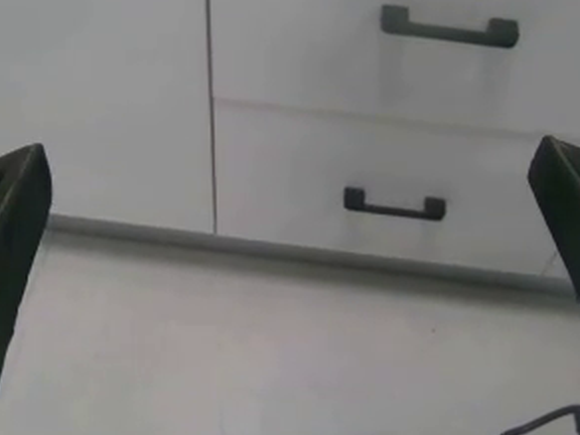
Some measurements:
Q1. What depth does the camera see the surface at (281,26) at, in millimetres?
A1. 514 mm, roughly.

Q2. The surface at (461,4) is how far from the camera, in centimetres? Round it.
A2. It's 49 cm away.

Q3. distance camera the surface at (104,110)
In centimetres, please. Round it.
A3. About 60 cm.

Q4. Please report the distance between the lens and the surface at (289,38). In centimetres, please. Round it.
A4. That's 52 cm.

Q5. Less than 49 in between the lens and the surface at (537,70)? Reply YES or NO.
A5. YES

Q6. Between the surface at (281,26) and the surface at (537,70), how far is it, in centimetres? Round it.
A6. approx 21 cm

